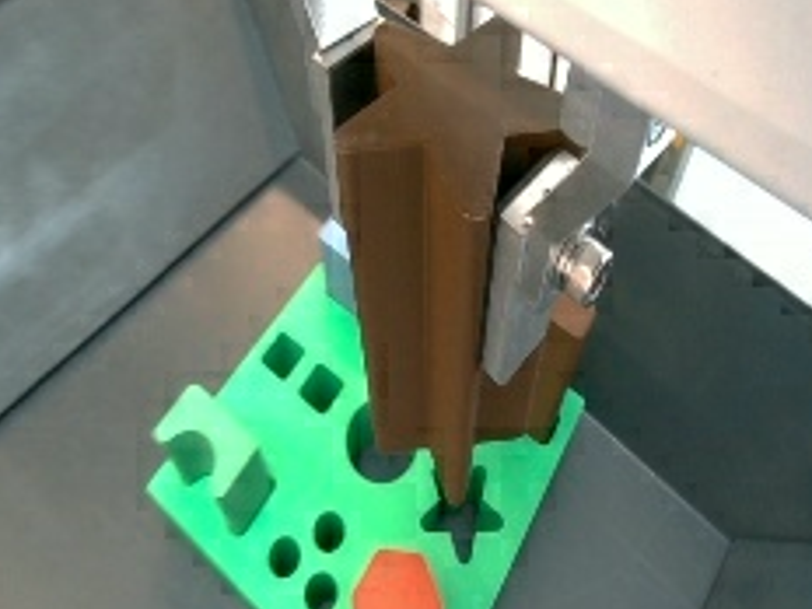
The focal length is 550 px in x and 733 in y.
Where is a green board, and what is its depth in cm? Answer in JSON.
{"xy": [264, 474], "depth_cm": 36.3}
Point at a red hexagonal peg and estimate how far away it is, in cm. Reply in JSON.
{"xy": [397, 600], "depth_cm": 30.3}
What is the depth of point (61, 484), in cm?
43.6
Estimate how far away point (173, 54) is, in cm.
52.4
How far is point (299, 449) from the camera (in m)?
0.397
